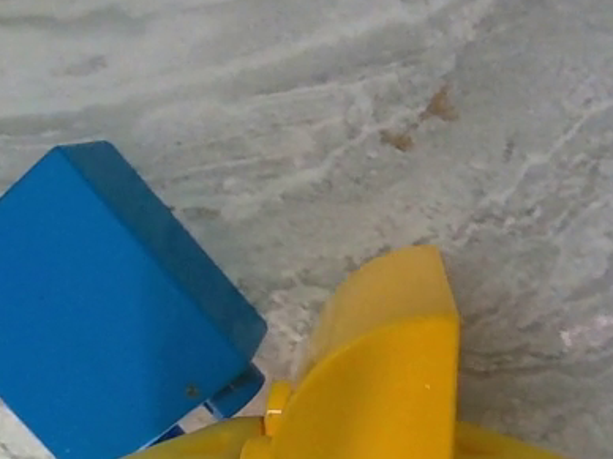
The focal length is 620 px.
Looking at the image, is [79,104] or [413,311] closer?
[413,311]

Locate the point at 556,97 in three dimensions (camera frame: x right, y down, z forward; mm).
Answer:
(35, -19, 85)

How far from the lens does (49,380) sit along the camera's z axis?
0.086m

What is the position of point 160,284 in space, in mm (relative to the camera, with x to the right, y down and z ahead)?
(-19, 7, 82)

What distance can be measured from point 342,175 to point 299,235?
1.1 centimetres

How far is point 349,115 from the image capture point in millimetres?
89

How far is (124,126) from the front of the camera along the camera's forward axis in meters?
0.094

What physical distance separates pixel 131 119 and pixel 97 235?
0.070ft

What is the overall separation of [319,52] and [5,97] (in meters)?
0.049

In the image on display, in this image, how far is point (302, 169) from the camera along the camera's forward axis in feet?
0.300

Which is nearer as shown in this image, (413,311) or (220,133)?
(413,311)

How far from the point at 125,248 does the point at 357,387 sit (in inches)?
1.43

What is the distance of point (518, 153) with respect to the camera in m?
0.087

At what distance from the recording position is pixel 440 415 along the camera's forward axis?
63mm

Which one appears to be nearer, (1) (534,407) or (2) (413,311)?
(2) (413,311)

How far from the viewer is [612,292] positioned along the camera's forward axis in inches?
3.50

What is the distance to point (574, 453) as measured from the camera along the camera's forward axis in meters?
0.094

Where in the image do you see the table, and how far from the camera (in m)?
(575, 78), 0.084 m
